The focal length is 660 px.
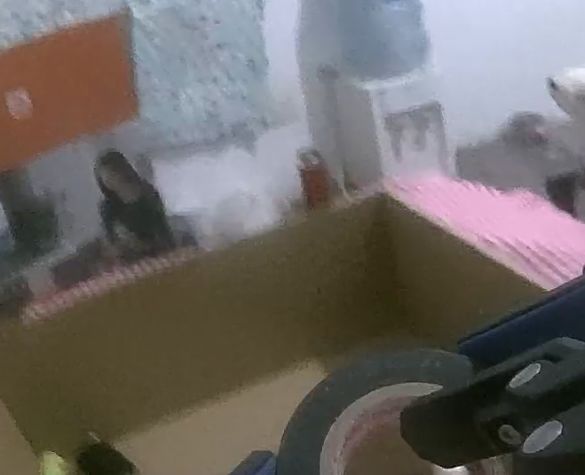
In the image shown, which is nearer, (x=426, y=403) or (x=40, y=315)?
(x=426, y=403)

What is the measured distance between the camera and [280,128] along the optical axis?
1.96 m

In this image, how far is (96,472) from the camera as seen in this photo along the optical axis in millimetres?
392

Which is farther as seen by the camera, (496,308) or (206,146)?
(206,146)

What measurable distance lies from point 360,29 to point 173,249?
0.88 m

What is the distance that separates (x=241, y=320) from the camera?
0.44m

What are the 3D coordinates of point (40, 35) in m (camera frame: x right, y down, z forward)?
(-0.444, -0.351, 1.060)

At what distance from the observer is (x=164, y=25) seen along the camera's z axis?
1755 mm

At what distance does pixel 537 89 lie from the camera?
7.159 feet

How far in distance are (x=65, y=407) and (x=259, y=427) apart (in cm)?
13.2

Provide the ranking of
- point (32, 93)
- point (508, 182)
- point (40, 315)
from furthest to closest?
1. point (508, 182)
2. point (32, 93)
3. point (40, 315)

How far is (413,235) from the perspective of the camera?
409 millimetres

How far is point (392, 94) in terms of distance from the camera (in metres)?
1.81

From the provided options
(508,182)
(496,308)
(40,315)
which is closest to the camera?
(496,308)

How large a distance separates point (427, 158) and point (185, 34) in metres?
0.78

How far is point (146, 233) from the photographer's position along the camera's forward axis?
127.5cm

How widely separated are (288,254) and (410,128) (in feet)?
4.91

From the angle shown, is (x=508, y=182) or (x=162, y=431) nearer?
(x=162, y=431)

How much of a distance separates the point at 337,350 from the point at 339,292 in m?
0.04

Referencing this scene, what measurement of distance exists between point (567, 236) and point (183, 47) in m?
1.46

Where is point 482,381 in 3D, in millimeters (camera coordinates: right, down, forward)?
(35, 27, 120)

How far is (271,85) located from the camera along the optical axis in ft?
6.28

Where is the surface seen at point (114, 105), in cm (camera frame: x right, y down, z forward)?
(-32.9, -24.3, 117.0)
